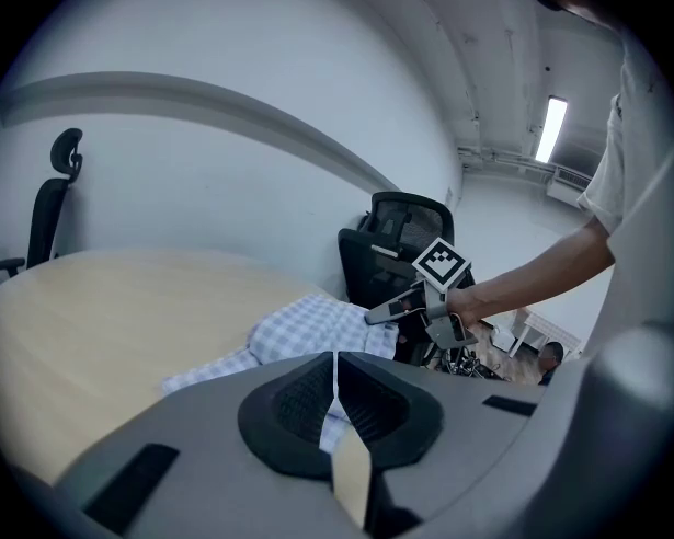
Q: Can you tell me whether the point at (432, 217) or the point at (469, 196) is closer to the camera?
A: the point at (432, 217)
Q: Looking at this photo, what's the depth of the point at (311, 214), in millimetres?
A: 1196 mm
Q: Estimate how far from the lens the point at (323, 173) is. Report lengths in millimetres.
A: 1129 mm
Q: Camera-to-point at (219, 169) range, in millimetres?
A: 702 mm
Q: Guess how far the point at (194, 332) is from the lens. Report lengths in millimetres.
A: 200 mm
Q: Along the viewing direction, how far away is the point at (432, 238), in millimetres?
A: 466 mm
